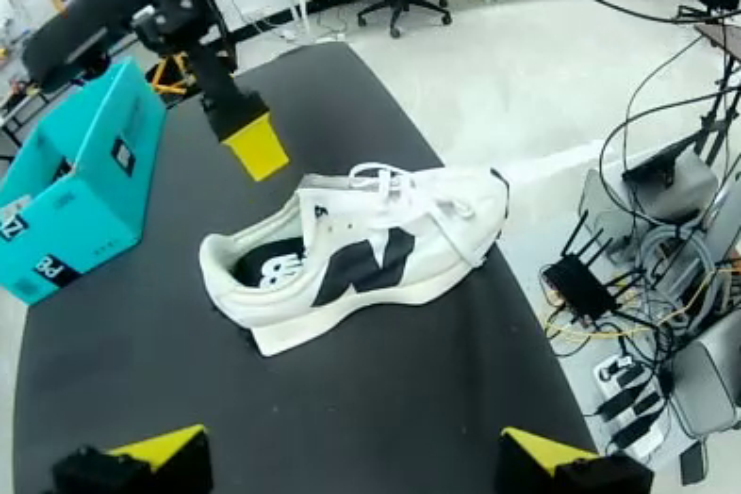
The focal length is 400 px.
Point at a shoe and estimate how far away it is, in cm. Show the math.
Location: (379, 234)
Edges: (336, 177), (379, 302)
Apparent size = √((379 − 336)² + (302 − 177)²) = 132 px
Actual size ≈ 11.7 cm
Distance = focal length × actual size / apparent size = 400 × 11.7 / 132 = 35.5 cm
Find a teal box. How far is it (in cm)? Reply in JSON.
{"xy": [82, 172], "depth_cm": 40.0}
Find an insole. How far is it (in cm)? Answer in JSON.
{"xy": [274, 263], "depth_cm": 36.6}
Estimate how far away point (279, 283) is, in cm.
32.6
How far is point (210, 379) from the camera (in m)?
0.380
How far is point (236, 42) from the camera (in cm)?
275.0
